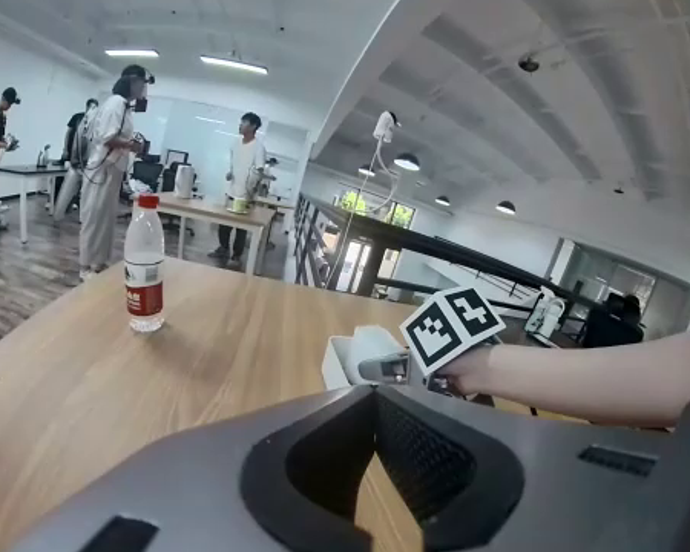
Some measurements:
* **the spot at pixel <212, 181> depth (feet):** 13.7
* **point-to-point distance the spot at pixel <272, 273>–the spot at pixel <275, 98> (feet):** 12.4
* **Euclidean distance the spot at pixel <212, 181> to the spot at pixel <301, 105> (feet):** 7.7
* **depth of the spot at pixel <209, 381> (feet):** 1.0
